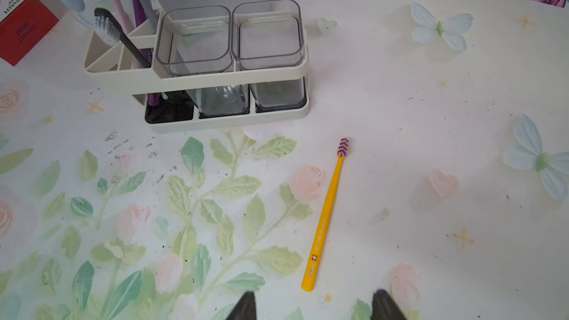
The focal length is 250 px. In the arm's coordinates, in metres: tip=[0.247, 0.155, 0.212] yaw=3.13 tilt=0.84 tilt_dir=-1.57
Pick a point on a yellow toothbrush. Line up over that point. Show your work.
Yellow toothbrush: at (316, 250)
Going straight down, the gripper lands at: (318, 276)
Error right in the image ≈ -0.002 m
Error up in the image ≈ 0.027 m
Image right, in the arm's axes = (cos(yaw), sin(yaw)) = (cos(3.13), sin(3.13)) = (-1.000, 0.012)
Image up, in the arm's axes = (-sin(yaw), cos(yaw)) = (-0.012, -1.000)
Move = error right × image right + error up × image up = -0.002 × (-1.000, 0.012) + 0.027 × (-0.012, -1.000) = (0.002, -0.027) m
Goal = tip + move = (0.247, 0.155) + (0.002, -0.027) = (0.249, 0.128) m
Length of the move = √(0.002² + (-0.027)²) = 0.027 m
Lined up before the move (within 0.02 m)? 0.027 ≥ 0.02, so no
